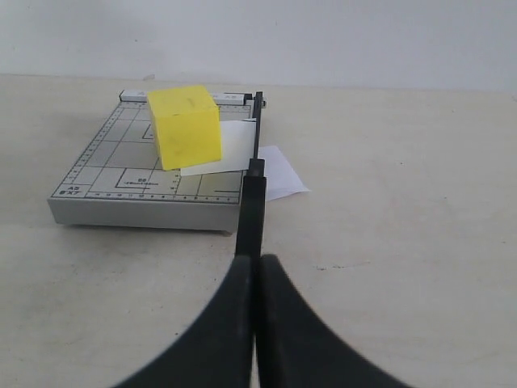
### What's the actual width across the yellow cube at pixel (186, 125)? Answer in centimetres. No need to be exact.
around 6 cm

